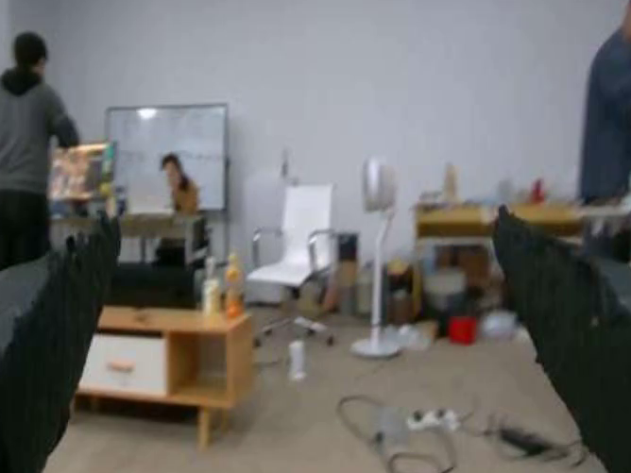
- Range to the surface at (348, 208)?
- about 4.73 metres
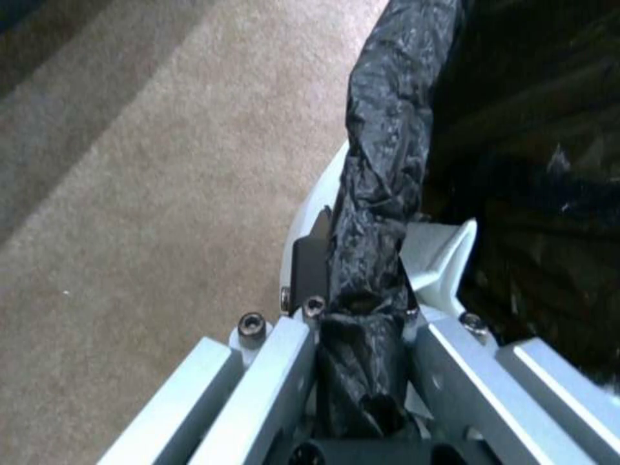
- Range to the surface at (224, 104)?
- about 0.54 metres
